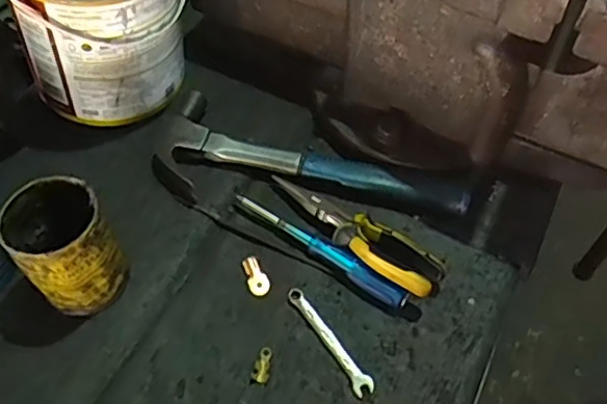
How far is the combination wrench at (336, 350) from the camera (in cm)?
55.4
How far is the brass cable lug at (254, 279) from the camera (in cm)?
58.8
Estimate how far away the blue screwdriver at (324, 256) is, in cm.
59.5
